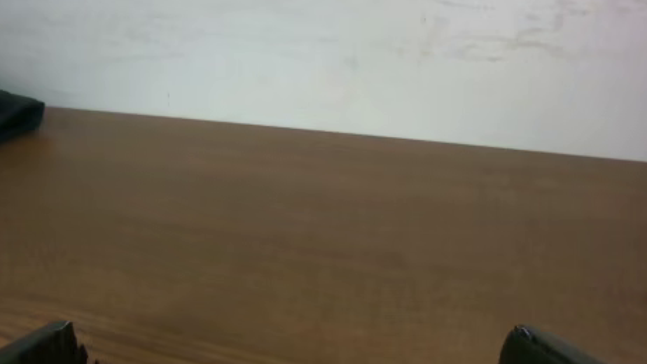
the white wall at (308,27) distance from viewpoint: 568 millimeters
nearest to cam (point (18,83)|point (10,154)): point (10,154)
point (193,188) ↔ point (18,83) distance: 421 millimeters
